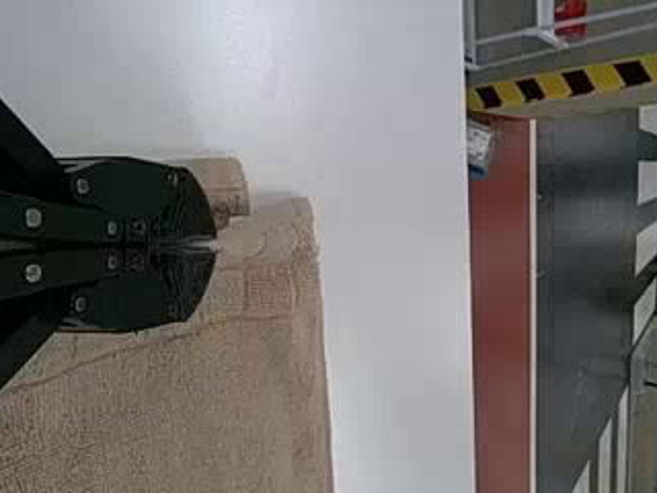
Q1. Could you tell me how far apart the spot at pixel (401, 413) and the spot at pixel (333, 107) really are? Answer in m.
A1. 0.258

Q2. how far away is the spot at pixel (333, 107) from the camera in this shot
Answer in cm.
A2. 29.9

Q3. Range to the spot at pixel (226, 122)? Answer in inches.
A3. 9.7

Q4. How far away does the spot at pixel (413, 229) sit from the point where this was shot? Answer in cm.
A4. 37.3

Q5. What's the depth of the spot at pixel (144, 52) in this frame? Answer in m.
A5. 0.214

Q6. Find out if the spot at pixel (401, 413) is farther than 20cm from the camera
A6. yes

